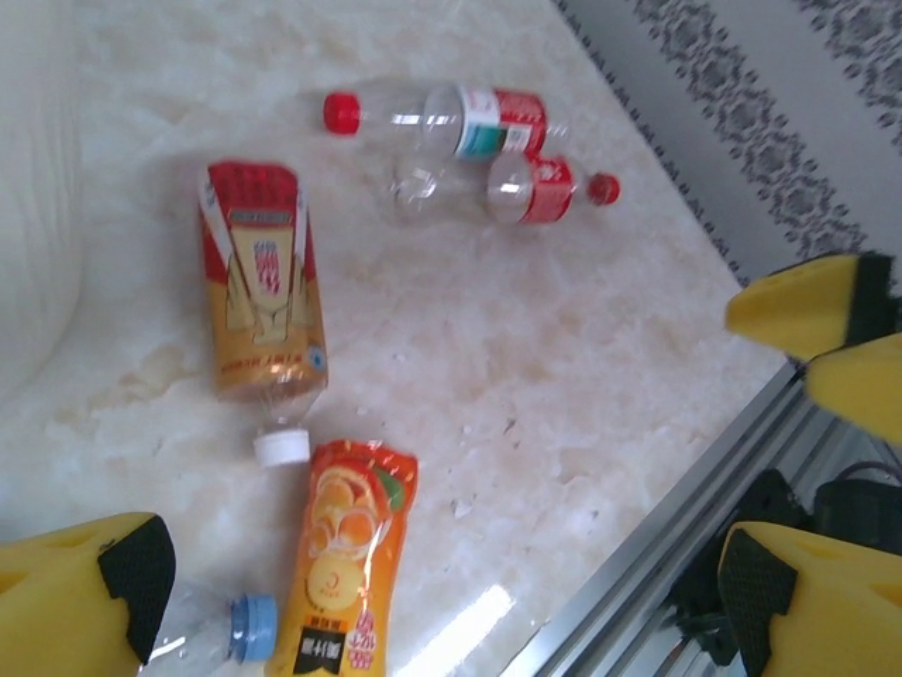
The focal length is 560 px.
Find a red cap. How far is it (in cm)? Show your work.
Pixel: (343, 105)
Edges: (341, 92), (341, 134)
Size in pixels = 134 - 92 = 42 px
Actual size ≈ 3.0 cm
Depth = focal length × actual size / size in pixels = 560 × 3.0 / 42 = 40.0 cm
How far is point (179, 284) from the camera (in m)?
0.354
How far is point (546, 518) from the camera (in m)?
0.417
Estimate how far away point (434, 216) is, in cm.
47.0
